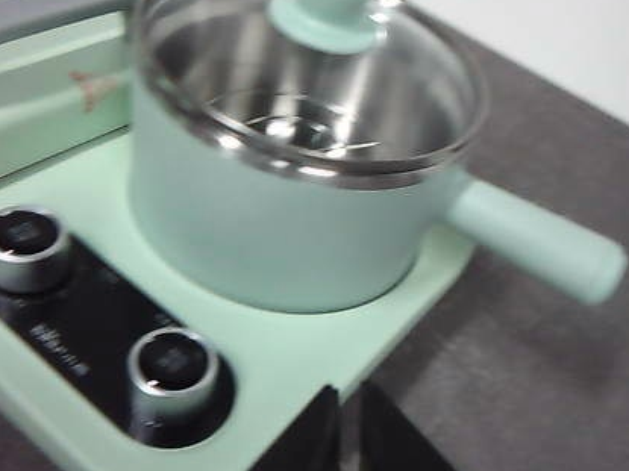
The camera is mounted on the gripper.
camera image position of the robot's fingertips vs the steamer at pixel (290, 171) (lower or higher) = lower
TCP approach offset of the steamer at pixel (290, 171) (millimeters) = 143
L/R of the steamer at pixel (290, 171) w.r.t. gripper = left
